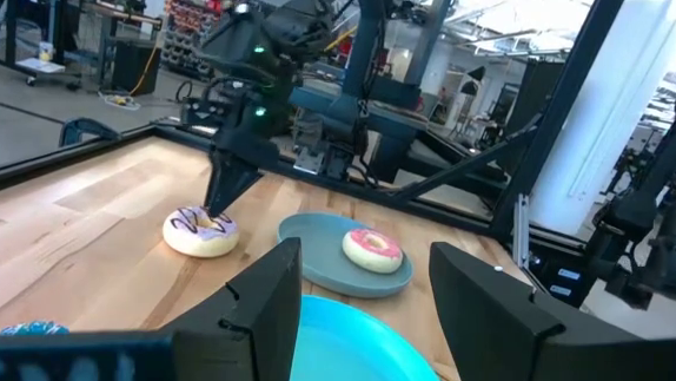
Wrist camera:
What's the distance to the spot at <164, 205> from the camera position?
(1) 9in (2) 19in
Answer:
(2) 19in
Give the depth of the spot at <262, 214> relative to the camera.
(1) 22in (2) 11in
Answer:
(1) 22in
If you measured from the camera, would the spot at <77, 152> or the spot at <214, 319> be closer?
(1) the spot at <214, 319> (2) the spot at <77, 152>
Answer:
(1) the spot at <214, 319>
